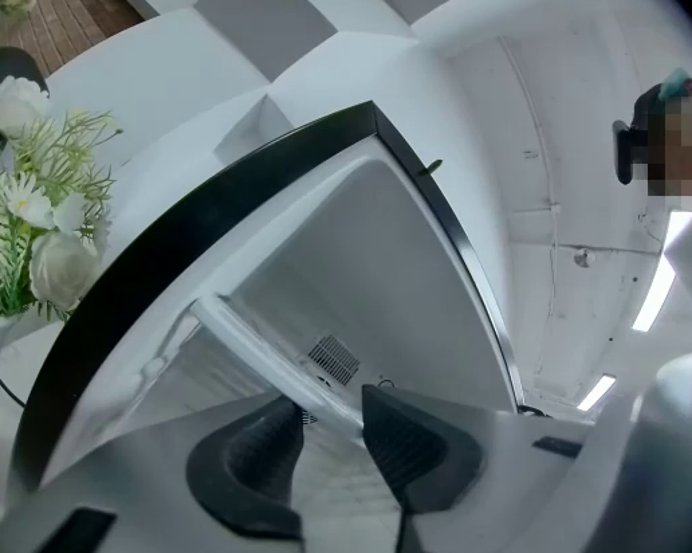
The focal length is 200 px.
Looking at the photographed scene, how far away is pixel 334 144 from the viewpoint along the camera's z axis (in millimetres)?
82

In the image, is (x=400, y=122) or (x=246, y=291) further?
(x=400, y=122)

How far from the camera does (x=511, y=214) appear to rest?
149.9cm

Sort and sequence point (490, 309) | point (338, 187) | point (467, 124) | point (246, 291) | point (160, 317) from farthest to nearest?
point (467, 124)
point (246, 291)
point (490, 309)
point (338, 187)
point (160, 317)

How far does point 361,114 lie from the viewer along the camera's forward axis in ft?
0.304

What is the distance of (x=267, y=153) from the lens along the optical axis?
2.67 inches

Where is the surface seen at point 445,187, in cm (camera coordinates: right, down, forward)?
(46.1, -41.2, 85.7)

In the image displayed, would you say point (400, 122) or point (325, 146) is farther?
point (400, 122)

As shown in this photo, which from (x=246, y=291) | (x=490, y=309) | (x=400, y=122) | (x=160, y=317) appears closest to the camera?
(x=160, y=317)

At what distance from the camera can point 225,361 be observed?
8.42 inches

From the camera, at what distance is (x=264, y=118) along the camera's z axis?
442 millimetres

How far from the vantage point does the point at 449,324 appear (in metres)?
0.153

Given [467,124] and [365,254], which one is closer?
[365,254]

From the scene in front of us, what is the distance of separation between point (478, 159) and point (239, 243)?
1.630 m

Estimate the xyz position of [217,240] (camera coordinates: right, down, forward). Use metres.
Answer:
(-0.041, -0.012, 0.058)

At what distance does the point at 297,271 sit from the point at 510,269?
2.208 m

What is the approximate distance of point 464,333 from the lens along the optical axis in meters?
0.148

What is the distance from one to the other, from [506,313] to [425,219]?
7.564ft

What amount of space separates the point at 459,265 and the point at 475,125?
1.750 meters

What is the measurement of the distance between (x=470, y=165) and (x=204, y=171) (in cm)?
133.5

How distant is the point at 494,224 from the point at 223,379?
1762 millimetres

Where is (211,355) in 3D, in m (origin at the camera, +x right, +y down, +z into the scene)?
(-0.165, 0.095, 0.206)

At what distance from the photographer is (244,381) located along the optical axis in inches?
8.76
